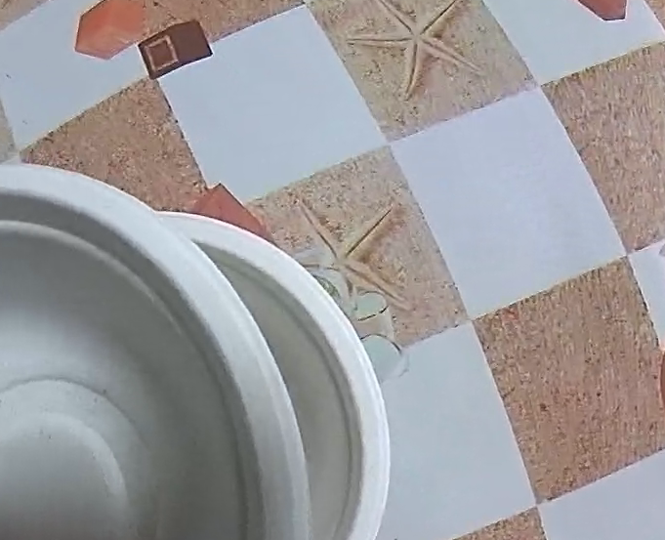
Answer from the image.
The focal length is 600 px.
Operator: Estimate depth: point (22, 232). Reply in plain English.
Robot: Somewhere near 103 mm.
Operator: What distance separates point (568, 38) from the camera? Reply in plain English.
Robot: Somewhere near 204 mm.
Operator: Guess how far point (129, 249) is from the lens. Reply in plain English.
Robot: I'd estimate 93 mm.
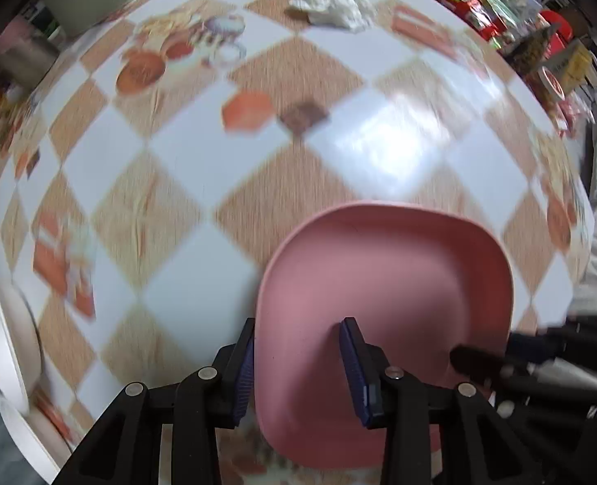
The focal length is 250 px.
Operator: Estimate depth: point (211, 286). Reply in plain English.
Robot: Somewhere near 122 mm.
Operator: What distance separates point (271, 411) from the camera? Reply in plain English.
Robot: Somewhere near 106 mm.
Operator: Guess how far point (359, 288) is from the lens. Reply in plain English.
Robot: I'd estimate 118 mm.
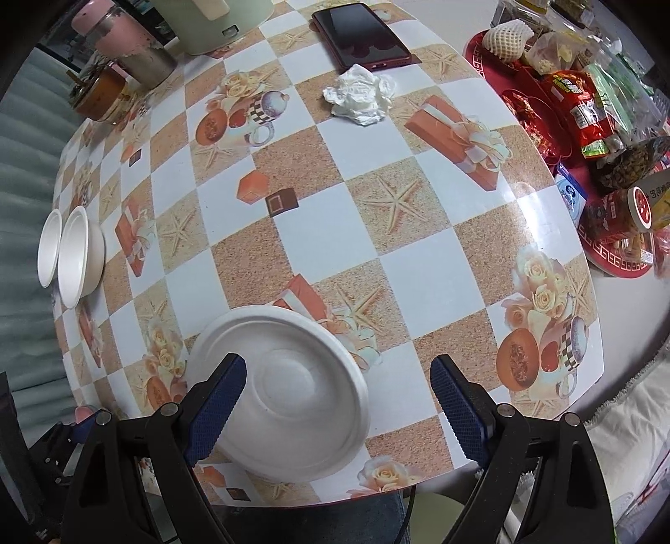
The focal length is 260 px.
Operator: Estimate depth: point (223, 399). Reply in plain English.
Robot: Somewhere near 84 mm.
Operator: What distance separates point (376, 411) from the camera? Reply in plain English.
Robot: Somewhere near 161 mm.
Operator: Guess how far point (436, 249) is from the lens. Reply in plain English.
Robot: I'd estimate 159 mm.
